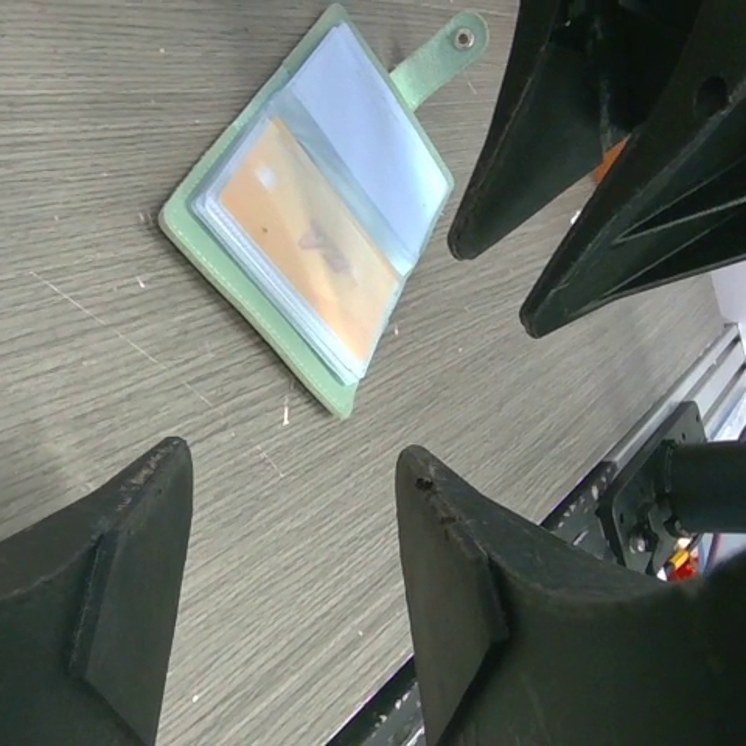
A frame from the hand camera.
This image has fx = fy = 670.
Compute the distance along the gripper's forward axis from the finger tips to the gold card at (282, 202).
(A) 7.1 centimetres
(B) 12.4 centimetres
(B)
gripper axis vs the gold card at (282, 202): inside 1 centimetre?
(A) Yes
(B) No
(B)
